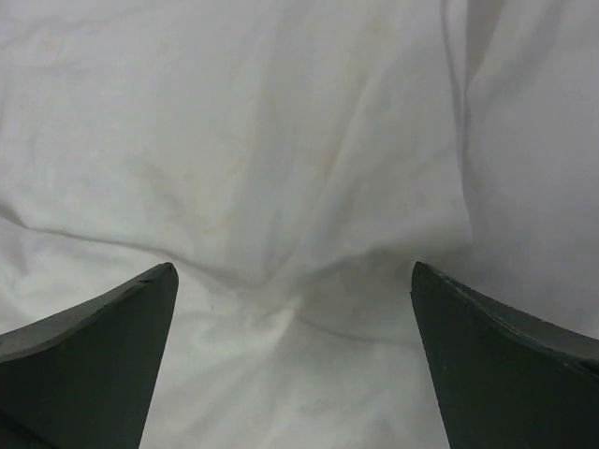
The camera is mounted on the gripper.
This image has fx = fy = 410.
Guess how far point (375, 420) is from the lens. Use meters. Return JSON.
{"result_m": 0.161}

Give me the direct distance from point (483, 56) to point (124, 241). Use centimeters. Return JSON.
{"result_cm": 19.8}

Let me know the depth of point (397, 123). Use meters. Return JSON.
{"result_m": 0.160}

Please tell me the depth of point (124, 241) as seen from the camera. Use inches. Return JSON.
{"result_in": 9.0}

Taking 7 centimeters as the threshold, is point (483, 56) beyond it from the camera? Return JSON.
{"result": true}

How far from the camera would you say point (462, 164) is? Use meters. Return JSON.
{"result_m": 0.149}

